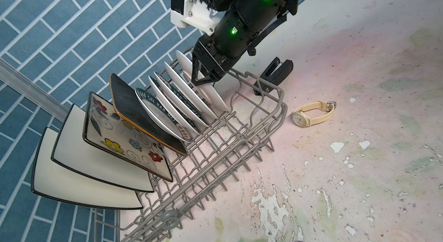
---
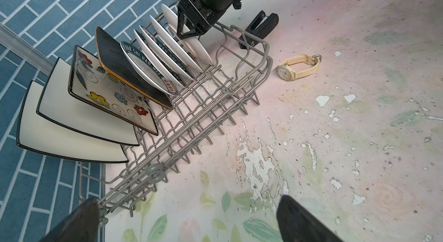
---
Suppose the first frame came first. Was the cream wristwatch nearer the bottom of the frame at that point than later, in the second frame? yes
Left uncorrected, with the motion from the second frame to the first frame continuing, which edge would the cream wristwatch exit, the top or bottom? bottom
